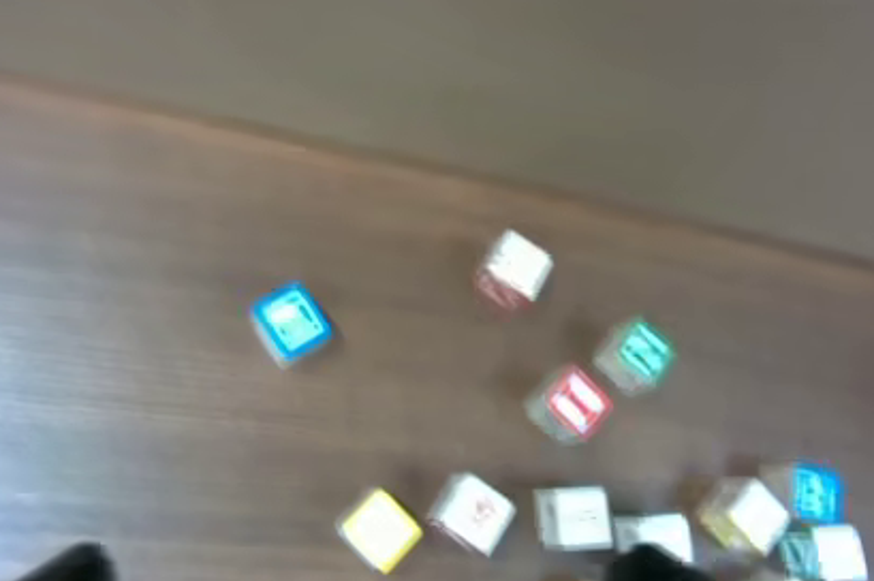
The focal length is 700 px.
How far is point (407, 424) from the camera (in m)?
0.403
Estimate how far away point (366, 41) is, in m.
0.344
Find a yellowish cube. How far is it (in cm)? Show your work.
Location: (381, 532)
Edges: (358, 552), (403, 507)
Size in the image = sqrt((403 - 358)**2 + (552 - 507)**2) = 64 px
Real size ~ 3.2 cm
Depth = focal length * real size / size in the image = 700 * 3.2 / 64 = 35.0 cm
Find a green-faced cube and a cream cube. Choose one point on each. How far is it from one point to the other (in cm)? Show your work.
Green-faced cube: at (633, 359), depth ~ 40.9 cm
Cream cube: at (742, 513), depth ~ 39.7 cm
Difference in the image plane ~ 10.6 cm
Depth difference = 40.9 - 39.7 = 1.2 cm
Total distance = sqrt(difference in the image plane**2 + depth difference**2) = sqrt(10.6**2 + 1.2**2) = 10.7 cm
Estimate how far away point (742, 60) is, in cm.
33.1
